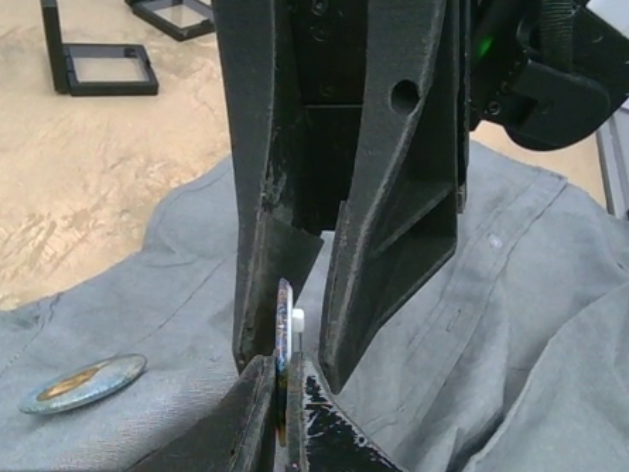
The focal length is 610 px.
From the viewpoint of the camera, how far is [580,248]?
46.0cm

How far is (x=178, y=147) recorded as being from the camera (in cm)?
46.3

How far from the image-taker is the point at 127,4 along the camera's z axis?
0.609 metres

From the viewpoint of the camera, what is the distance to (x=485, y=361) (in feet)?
1.120

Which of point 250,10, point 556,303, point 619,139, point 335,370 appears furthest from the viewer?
point 619,139

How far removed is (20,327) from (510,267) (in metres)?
0.317

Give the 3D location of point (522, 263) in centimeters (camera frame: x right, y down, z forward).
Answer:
(15.1, 2.0, 43.9)

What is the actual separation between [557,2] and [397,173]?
0.440ft

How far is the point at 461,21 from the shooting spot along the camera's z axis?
0.182m

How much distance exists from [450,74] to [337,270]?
66 mm

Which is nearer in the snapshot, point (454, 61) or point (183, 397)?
point (454, 61)

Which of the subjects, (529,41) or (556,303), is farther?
(556,303)

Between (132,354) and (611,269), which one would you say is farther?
(611,269)

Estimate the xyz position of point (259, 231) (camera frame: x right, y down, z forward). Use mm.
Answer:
(-16, -1, 173)

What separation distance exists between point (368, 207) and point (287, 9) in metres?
0.068

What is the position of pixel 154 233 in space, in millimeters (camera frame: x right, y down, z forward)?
(-101, -1, 384)

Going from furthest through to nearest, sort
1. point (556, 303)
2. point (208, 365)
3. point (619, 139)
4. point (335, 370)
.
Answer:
point (619, 139), point (556, 303), point (208, 365), point (335, 370)

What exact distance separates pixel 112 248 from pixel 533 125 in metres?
0.250

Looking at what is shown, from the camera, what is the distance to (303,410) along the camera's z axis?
0.341ft

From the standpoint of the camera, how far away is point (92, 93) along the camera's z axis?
48.7cm

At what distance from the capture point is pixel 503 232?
1.488ft

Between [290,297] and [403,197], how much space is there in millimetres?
50

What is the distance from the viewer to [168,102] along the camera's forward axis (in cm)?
50.6
